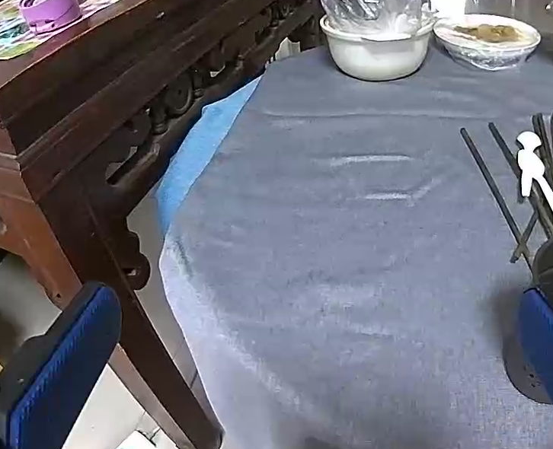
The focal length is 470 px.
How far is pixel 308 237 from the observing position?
444mm

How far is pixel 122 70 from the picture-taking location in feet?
1.564

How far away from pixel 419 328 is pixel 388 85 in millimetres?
427

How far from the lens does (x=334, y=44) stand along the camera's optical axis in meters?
0.672

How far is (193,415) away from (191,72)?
549mm

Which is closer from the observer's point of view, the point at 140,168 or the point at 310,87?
the point at 140,168

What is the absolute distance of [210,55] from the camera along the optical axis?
0.652m

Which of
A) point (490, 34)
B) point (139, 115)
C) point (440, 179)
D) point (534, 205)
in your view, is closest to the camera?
point (534, 205)

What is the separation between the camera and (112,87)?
0.462 m

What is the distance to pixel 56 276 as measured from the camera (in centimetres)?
47.8

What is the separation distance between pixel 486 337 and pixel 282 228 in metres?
0.218

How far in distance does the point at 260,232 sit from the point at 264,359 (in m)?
0.144

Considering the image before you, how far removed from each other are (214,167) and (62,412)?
0.479 meters

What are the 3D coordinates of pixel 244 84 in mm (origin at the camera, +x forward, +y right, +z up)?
(771, -56, 238)

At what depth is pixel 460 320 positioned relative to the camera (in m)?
0.345

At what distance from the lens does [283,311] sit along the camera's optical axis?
0.383 meters

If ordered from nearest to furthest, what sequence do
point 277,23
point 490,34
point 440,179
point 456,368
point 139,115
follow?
1. point 456,368
2. point 440,179
3. point 139,115
4. point 490,34
5. point 277,23

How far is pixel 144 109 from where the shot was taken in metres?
0.557

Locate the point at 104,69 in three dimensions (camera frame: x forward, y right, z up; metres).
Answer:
(0.448, -0.183, 0.156)

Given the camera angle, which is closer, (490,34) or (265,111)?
(265,111)

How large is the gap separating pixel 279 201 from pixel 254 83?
0.320 meters

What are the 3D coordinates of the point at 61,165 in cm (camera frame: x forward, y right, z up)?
(41.3, -20.7, 5.0)
